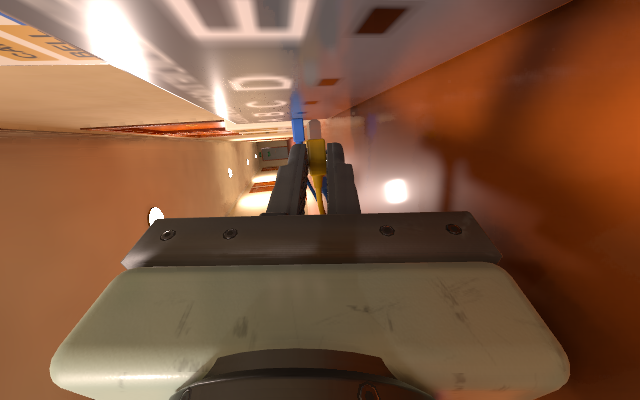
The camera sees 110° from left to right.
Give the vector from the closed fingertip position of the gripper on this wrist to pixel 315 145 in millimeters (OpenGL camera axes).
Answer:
(-1, 7, 2)

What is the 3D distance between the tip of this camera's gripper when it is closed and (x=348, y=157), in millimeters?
82

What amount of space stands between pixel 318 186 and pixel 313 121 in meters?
0.046

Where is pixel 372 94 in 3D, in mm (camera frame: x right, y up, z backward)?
(34, 68, -147)

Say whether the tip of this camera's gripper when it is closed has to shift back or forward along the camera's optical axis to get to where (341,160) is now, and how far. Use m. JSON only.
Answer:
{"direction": "back", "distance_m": 0.026}

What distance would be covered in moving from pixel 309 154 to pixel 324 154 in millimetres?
11

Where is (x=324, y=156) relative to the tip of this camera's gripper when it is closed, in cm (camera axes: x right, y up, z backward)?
(0.5, 0.0, -0.1)

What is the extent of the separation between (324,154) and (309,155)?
0.011 m

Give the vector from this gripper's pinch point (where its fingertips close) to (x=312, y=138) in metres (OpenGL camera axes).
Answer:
(-0.003, 0.012, 0.002)

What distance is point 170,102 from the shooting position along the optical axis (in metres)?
0.943

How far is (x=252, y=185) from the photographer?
1057.1cm

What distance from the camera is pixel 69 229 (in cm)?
168.7

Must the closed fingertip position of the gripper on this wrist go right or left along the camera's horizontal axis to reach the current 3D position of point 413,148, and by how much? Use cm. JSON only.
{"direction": "right", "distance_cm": 5.2}

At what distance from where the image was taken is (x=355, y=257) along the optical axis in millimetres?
65

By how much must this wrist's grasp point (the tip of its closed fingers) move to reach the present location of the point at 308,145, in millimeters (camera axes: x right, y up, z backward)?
(-6, 7, 3)

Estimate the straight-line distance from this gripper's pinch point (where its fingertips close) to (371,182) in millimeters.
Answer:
52

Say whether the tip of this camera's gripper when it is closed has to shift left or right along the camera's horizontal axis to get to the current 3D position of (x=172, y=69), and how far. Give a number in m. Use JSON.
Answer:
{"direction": "left", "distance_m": 0.047}

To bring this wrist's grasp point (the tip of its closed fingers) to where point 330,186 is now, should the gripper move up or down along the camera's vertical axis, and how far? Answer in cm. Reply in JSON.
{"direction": "down", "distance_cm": 2.4}

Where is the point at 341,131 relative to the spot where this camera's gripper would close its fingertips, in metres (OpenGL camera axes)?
(0.026, 0.044, -0.089)

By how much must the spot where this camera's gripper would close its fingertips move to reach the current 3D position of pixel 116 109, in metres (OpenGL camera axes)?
(-0.896, 0.368, -0.842)
